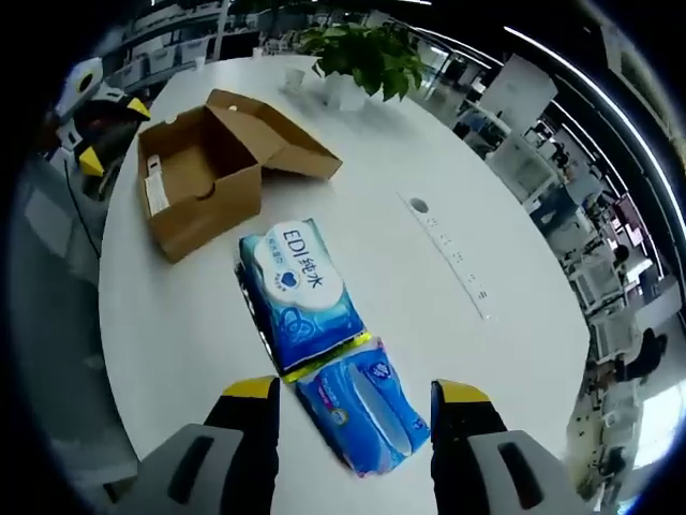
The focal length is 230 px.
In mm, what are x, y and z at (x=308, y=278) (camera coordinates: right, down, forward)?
(-44, 2, 214)

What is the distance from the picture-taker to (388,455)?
0.164m

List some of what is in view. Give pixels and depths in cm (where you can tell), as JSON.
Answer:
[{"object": "potted plant", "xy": [359, 58]}, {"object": "white table", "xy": [429, 311], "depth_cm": 32.1}, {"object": "tissue pack", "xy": [364, 412], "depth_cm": 17.5}, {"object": "wipes pack", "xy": [299, 294], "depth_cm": 20.2}]

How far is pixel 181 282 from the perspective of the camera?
0.229 m

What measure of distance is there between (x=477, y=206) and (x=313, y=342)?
543mm

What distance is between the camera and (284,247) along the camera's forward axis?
22.6 centimetres

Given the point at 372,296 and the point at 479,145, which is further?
the point at 479,145

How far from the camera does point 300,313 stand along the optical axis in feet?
0.666

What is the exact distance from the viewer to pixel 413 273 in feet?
1.131

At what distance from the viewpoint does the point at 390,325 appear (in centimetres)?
29.3

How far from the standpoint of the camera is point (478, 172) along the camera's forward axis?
658mm

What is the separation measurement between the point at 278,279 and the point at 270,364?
0.099 m

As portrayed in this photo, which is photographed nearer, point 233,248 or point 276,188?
point 233,248

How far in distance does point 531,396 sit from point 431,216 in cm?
43.1

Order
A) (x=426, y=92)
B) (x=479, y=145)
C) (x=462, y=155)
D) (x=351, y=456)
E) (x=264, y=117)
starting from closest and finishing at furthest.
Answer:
(x=351, y=456) < (x=264, y=117) < (x=462, y=155) < (x=479, y=145) < (x=426, y=92)

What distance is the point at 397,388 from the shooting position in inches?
7.80

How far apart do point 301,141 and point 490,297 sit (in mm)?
475

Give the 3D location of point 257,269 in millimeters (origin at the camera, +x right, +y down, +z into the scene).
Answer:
(-96, -7, 211)
